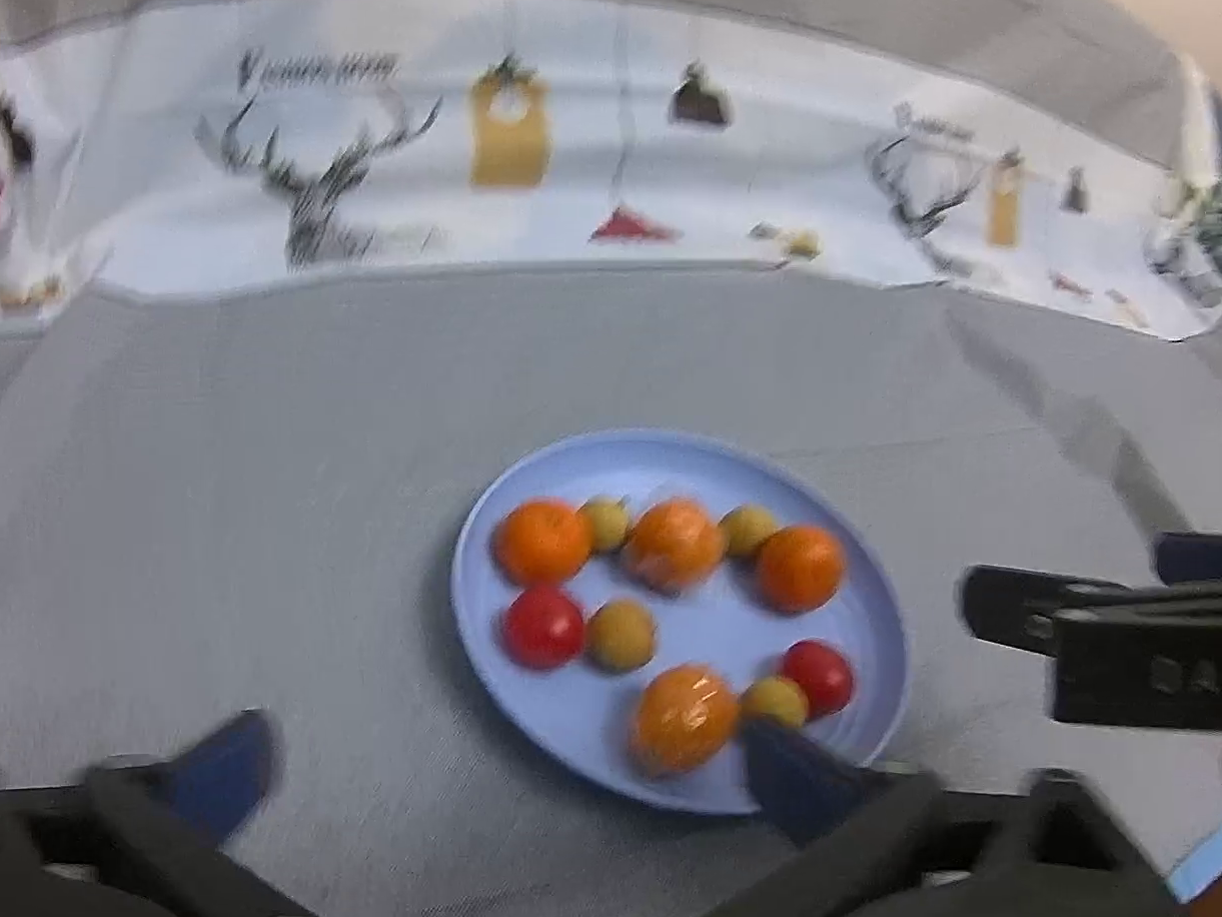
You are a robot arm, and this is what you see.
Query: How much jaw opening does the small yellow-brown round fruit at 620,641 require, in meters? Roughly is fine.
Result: 0.03 m.
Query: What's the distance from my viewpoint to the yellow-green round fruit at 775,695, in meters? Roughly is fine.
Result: 0.27 m.
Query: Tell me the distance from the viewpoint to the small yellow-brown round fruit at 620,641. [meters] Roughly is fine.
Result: 0.28 m.
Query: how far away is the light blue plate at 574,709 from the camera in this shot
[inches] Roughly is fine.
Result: 11 in.
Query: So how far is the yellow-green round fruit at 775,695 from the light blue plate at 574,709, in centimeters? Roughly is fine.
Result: 8 cm.
